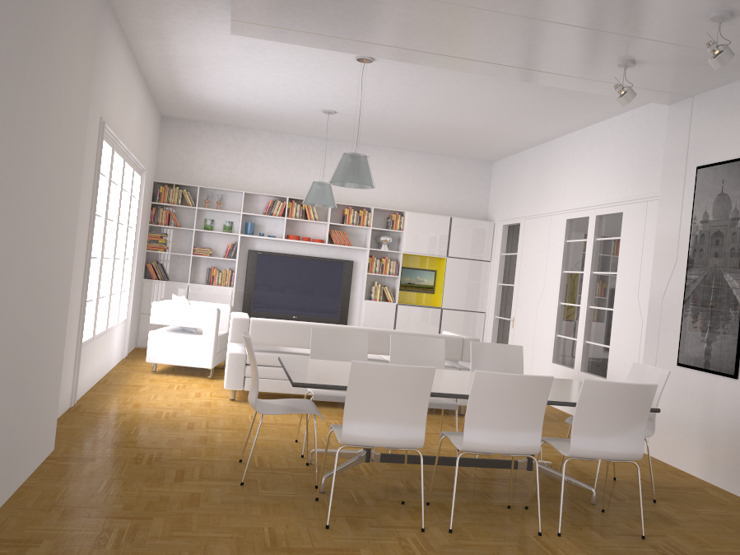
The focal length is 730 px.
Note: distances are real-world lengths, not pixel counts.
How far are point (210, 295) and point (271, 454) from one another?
5.90m

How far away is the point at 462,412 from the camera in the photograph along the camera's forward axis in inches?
308

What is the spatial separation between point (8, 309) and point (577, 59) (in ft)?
15.2

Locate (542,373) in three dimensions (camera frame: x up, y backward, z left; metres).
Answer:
(-1.26, -9.56, -2.25)

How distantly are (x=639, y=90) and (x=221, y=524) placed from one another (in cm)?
523

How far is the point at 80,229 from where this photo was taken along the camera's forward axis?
5.97 m

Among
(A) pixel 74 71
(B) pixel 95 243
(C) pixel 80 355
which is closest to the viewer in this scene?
(A) pixel 74 71

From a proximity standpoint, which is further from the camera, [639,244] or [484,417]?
[639,244]

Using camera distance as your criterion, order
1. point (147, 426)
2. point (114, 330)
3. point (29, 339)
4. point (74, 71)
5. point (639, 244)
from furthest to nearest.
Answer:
point (114, 330) > point (639, 244) > point (147, 426) > point (74, 71) > point (29, 339)

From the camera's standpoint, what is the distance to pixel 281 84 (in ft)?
27.7

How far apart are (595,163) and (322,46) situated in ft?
13.0

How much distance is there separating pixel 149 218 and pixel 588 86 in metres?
6.75

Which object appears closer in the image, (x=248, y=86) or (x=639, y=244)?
(x=639, y=244)

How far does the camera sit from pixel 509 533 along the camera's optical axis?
420cm

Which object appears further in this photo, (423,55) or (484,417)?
(423,55)

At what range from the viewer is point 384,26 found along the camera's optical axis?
5643mm

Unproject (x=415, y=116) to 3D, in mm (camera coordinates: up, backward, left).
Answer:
(2073, -9389, -583)

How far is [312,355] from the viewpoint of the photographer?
5875mm

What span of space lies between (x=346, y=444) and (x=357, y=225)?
7.57 meters

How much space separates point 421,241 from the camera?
11.6m

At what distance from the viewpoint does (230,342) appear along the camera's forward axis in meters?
7.29

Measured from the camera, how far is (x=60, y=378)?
4932 millimetres

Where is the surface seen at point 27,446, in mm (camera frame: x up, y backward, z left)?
(-978, -4232, 1979)
